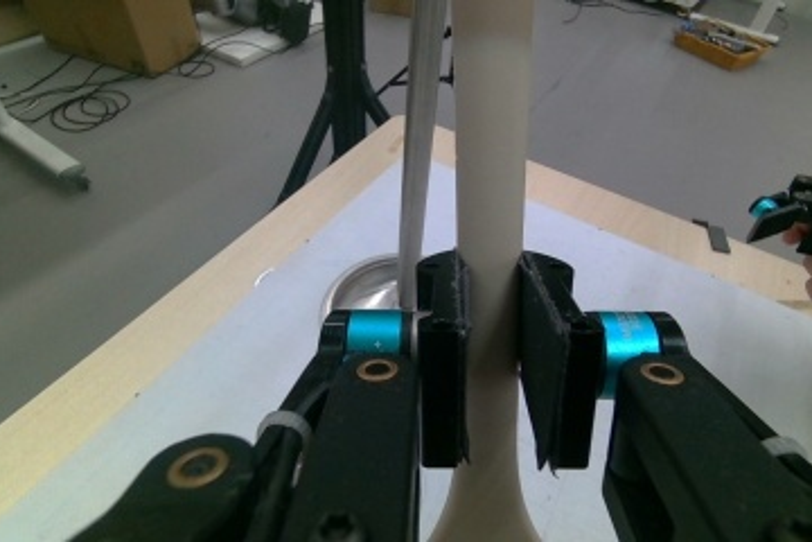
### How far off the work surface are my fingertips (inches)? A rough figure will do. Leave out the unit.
11

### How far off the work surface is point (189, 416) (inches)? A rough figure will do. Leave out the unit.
0

